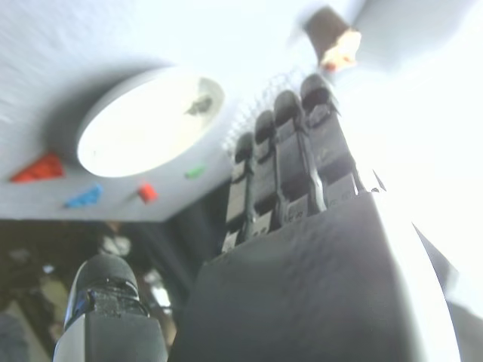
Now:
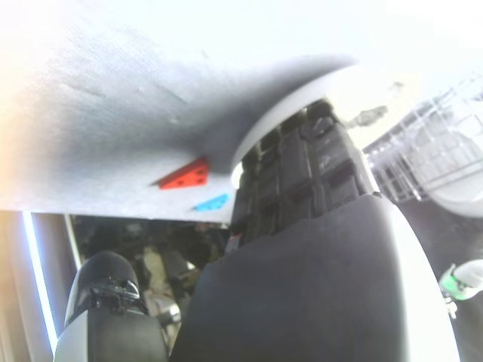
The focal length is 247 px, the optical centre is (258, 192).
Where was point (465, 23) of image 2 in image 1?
[242, 33]
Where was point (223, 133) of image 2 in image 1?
[62, 124]
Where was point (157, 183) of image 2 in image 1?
[8, 176]
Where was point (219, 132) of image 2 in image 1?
[58, 123]
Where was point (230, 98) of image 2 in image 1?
[55, 94]
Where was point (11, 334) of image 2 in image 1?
out of view
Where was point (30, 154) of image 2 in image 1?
out of view
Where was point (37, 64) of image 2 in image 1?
out of view
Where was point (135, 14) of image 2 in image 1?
out of view
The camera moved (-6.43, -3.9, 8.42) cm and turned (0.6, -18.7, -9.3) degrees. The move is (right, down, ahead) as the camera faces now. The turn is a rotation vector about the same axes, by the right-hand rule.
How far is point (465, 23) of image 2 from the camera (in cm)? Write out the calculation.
Match in image 1: (242, 33)
Lens distortion: too large to triangulate
Estimated depth ≈ 19.7 cm
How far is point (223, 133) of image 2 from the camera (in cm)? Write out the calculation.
Match in image 1: (62, 124)
Lens distortion: small
With the camera's turn undone = (62, 124) rotated by (-0.6, 18.7, 9.3) degrees = (180, 118)
Shift in x = 180 − 223 = -43 px
Pixels from centre = 180 − 258 = -78 px
Depth = (focal length × move right − pixels from centre × move ahead) / shift = (247 × (-6.43) − (-78) × 8.42) / (-43) = (-1588.21 − (-656.76)) / (-43) = -931.45 / (-43) = 21.7 cm
